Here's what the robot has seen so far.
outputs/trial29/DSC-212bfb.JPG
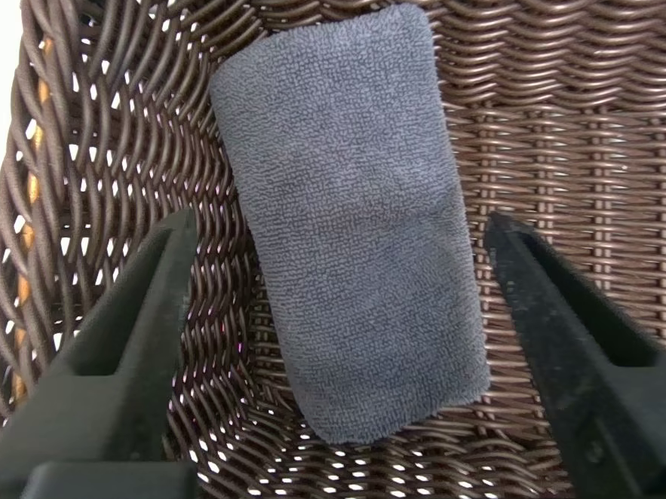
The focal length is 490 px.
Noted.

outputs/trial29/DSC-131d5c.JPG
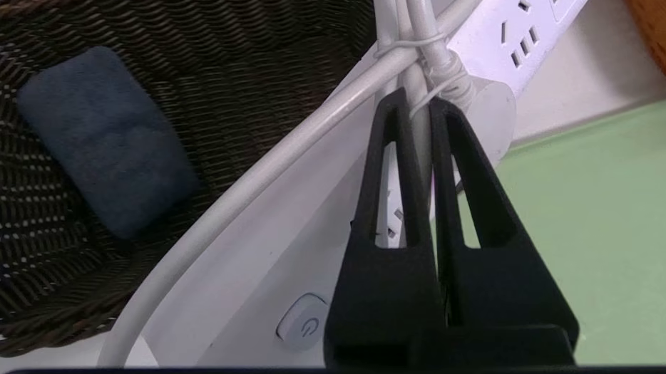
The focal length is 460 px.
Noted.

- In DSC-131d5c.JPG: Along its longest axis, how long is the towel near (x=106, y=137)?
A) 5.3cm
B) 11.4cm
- B
